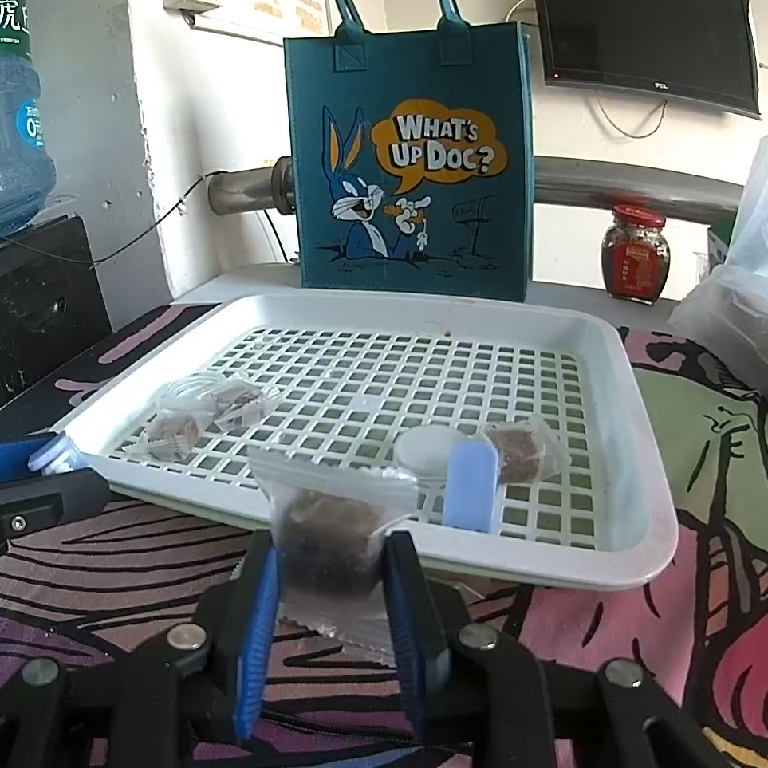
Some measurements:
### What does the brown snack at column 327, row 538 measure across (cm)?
approx. 2.5 centimetres

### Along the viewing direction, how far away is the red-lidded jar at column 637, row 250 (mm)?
approx. 427 millimetres

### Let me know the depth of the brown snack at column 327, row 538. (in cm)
approx. 11.0 centimetres

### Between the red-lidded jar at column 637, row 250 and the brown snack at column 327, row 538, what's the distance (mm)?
approx. 498 millimetres

